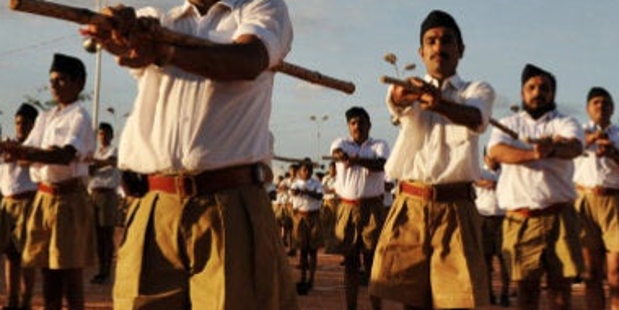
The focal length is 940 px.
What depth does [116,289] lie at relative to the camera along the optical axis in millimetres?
3615

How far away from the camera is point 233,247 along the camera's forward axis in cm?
343

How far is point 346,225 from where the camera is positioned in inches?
467

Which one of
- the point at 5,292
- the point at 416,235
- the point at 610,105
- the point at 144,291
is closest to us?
the point at 144,291

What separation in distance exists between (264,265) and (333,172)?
15.5 meters

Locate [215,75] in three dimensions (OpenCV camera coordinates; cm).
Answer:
(-31, -27, 317)

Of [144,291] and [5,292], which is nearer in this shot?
[144,291]

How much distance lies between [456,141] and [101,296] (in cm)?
902

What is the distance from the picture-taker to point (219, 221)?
345 cm

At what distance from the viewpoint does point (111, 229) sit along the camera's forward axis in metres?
16.3

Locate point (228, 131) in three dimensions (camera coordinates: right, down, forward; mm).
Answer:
(-297, -87, 3479)

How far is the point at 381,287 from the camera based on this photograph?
238 inches

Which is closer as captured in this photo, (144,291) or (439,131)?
(144,291)

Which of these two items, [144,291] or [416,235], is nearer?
[144,291]

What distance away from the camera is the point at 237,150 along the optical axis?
11.5 feet

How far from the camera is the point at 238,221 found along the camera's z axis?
3474 millimetres

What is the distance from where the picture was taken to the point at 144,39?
299cm

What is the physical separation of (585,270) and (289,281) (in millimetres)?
5126

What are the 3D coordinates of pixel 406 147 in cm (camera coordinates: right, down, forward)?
(64, -5, 618)

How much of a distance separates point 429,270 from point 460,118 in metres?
1.02

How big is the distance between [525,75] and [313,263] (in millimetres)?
8952

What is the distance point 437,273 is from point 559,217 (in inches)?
81.9

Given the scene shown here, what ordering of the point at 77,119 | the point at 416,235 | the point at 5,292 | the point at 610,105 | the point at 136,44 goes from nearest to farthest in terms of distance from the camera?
the point at 136,44
the point at 416,235
the point at 77,119
the point at 610,105
the point at 5,292
